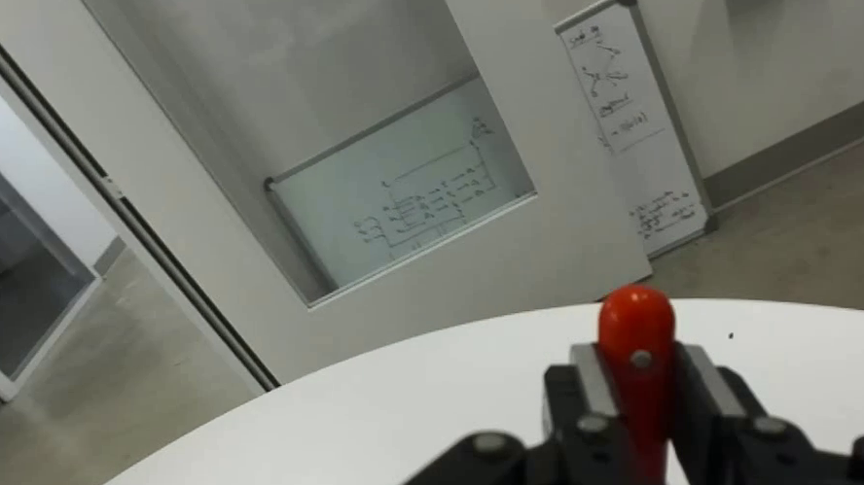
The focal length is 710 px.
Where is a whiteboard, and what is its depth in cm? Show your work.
Position in the image: (634, 128)
Endpoints: (591, 5), (684, 240)
Span in the image = sqrt((684 - 591)**2 + (240 - 5)**2) = 253 px
Physical span ~ 61.6 cm
Distance = focal length * physical span / span in the image = 710 * 61.6 / 253 = 172.9 cm
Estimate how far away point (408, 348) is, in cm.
48.2
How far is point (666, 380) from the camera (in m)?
0.157
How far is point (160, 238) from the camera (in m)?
1.603
